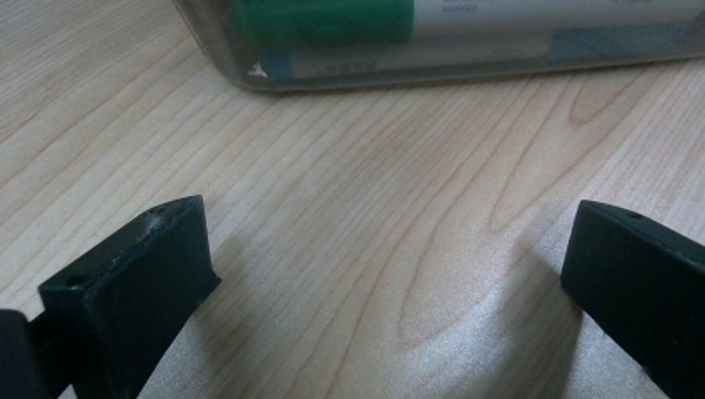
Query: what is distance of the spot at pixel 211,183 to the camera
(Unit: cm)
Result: 10.9cm.
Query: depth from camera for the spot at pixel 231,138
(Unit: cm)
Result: 11.6cm.
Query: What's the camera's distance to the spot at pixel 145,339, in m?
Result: 0.064m.
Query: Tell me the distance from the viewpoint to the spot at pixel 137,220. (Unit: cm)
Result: 7.3cm.
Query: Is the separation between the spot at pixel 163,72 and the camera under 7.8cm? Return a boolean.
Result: False
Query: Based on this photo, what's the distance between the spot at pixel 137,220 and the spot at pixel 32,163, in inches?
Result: 2.7in.
